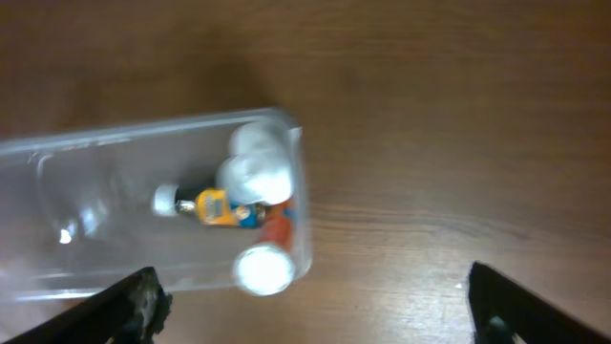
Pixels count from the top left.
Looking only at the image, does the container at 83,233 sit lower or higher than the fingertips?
higher
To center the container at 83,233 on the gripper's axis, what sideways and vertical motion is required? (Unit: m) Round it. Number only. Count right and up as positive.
[-0.26, -0.14]
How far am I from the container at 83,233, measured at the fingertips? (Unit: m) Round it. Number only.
0.37
